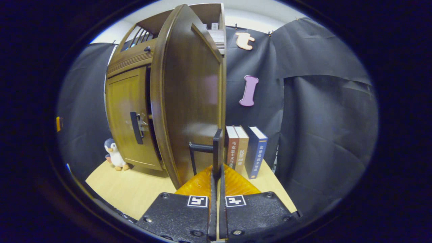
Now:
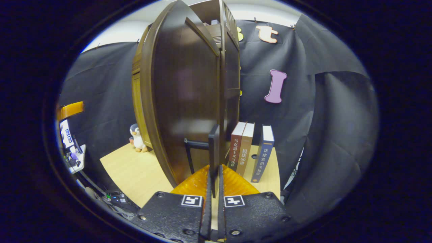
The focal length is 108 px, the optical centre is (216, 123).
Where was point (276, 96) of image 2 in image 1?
[249, 99]
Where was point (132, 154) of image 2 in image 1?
[114, 173]
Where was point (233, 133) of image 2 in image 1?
[230, 136]
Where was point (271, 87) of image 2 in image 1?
[245, 91]
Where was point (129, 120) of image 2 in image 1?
[98, 136]
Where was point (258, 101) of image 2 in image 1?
[233, 105]
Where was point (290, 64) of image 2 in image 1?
[261, 69]
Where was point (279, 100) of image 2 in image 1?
[252, 103]
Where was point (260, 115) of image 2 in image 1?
[234, 118]
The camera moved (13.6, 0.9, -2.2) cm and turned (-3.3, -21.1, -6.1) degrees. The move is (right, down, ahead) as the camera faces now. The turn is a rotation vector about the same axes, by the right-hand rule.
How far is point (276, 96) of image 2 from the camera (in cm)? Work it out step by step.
Same point in image 1: (249, 99)
Lens distortion: too large to triangulate
Depth: about 71.6 cm
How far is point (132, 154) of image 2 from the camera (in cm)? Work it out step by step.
Same point in image 1: (114, 173)
Lens distortion: too large to triangulate
Depth: about 60.7 cm
